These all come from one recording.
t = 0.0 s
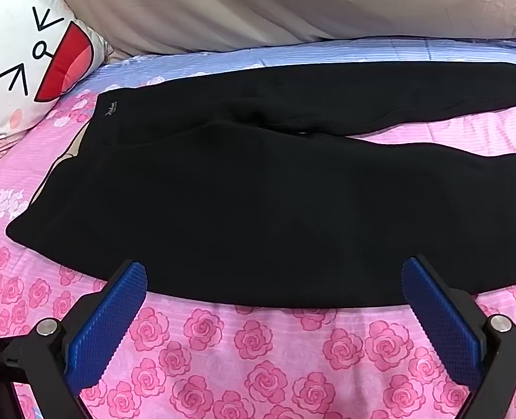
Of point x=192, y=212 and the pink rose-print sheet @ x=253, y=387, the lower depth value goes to the pink rose-print sheet @ x=253, y=387.
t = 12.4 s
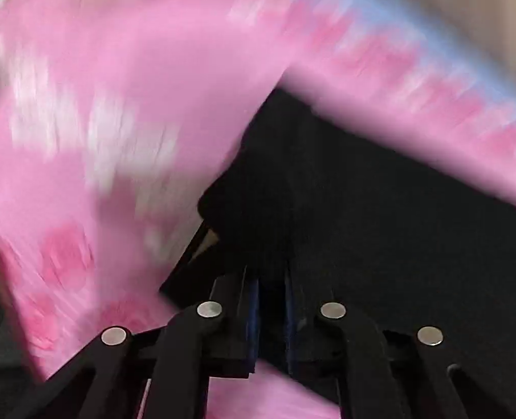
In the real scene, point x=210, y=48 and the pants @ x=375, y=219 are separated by 20.5 centimeters, point to point.
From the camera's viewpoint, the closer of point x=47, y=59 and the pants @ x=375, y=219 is the pants @ x=375, y=219.
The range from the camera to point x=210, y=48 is 25.5 centimeters.
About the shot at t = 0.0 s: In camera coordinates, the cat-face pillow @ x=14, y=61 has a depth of 41.5 centimeters.
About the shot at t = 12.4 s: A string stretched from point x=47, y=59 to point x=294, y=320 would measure 29.7 centimeters.
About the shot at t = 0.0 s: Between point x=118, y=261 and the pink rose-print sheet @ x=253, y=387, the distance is 16.9 centimeters.
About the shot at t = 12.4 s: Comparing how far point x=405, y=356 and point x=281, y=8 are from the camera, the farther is point x=281, y=8.
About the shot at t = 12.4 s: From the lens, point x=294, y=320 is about 7.6 centimeters away.
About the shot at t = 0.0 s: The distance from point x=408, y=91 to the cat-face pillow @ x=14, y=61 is 69.9 centimeters.
